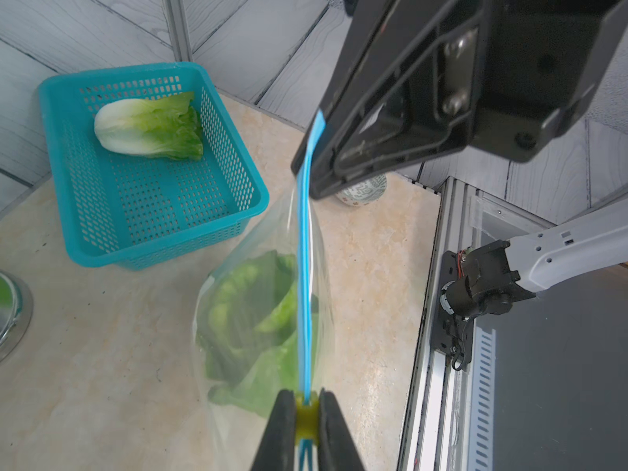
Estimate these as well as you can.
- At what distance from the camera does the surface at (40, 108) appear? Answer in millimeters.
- ~407 millimeters
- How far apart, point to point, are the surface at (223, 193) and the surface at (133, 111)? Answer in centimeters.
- ~18.4 centimeters
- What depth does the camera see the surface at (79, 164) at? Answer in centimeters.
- ~38.3 centimeters
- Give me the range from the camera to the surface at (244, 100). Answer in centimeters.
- ~67.2 centimeters
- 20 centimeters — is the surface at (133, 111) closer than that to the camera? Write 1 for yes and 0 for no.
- 0
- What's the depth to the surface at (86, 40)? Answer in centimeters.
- ~43.9 centimeters
